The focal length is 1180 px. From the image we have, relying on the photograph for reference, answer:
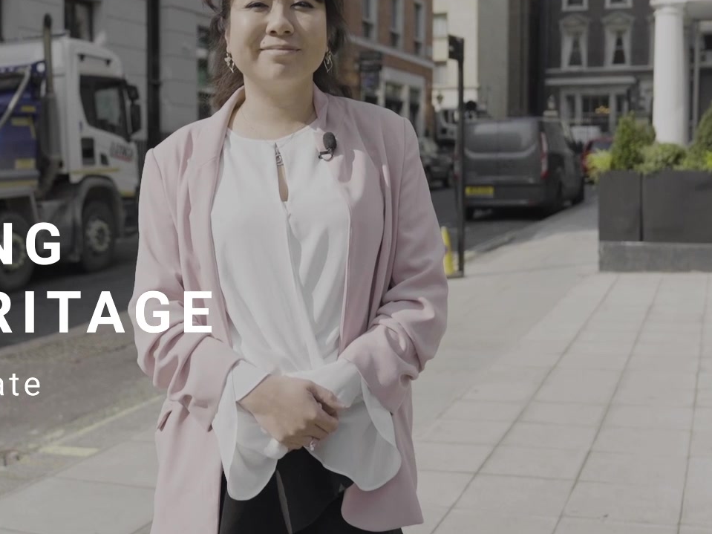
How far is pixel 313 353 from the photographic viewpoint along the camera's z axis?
7.34 ft

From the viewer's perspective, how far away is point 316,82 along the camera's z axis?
2558mm

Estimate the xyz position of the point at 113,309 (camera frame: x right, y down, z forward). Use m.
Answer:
(-2.44, 0.43, 11.74)

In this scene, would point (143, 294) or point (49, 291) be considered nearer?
point (143, 294)

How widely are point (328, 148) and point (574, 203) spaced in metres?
24.3

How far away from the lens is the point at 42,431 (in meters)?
7.02

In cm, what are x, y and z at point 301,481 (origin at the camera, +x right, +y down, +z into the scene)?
(-10, 41, 226)

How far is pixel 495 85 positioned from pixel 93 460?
56.0 m

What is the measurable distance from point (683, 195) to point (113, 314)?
618cm

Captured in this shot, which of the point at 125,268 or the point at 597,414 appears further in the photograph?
the point at 125,268

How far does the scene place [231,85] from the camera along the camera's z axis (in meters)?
2.53

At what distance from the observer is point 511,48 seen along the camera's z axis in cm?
6645

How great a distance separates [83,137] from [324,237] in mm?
12759

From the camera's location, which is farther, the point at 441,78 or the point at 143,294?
the point at 441,78

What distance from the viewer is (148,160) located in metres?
2.36

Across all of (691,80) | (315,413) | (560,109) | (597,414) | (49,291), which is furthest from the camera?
(560,109)

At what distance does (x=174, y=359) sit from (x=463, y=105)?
13420 millimetres

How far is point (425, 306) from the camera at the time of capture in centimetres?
233

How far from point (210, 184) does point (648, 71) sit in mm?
72985

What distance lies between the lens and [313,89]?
2.44 metres

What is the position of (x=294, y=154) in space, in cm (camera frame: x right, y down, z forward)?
(-12, -22, 234)

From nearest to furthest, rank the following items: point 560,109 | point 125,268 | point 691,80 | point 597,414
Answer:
point 597,414, point 125,268, point 691,80, point 560,109

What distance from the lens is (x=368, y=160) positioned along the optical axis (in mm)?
2340
